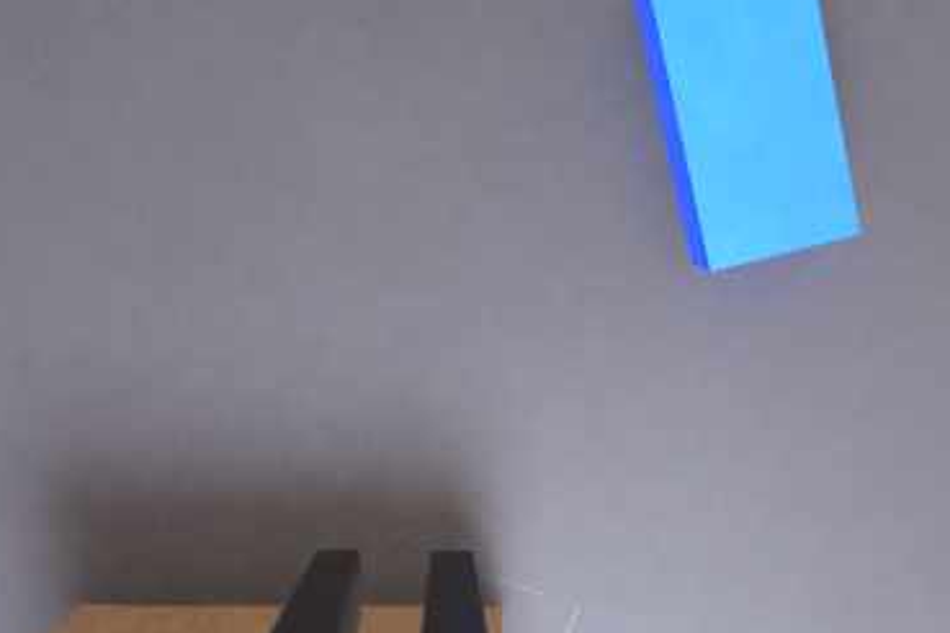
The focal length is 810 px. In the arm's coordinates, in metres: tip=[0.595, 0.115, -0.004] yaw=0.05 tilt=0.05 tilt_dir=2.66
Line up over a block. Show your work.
Block: pixel (747, 101)
Going straight down, the gripper lands at: (449, 395)
Error right in the picture ≈ 0.062 m
Error up in the picture ≈ 0.065 m
Picture right, in the arm's axes = (cos(yaw), sin(yaw)) = (cos(0.05), sin(0.05)) = (0.999, 0.050)
Picture up, in the arm's axes = (-sin(yaw), cos(yaw)) = (-0.050, 0.999)
Move = error right * picture right + error up * picture up = 0.062 * (0.999, 0.050) + 0.065 * (-0.050, 0.999) = (0.059, 0.068) m
Target = tip + move = (0.595, 0.115) + (0.059, 0.068) = (0.654, 0.183) m
Distance to move = sqrt(0.059^2 + 0.068^2) = 0.090 m
Lined up before moving (within 0.02 m)? 0.090 >= 0.02, so no
